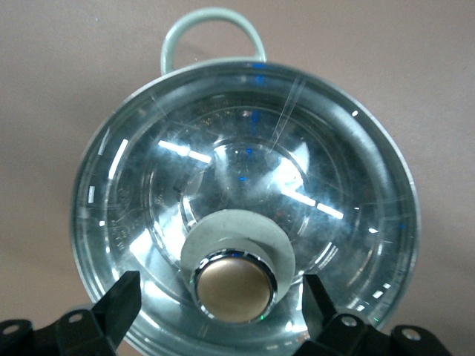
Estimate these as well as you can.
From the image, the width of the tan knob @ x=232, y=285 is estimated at 3.7 cm.
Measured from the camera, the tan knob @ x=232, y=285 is 14.0 cm away.
